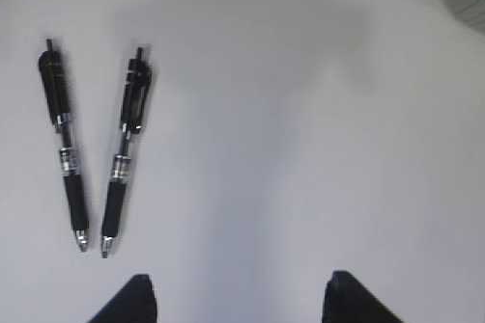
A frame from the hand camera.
Query: displacement to the pen at pixel (138, 74), fingertip origin, gripper axes
(Unit: centimeters) Just the number. Positive means right and down and forward.
Result: -6.1, -1.1, +22.1
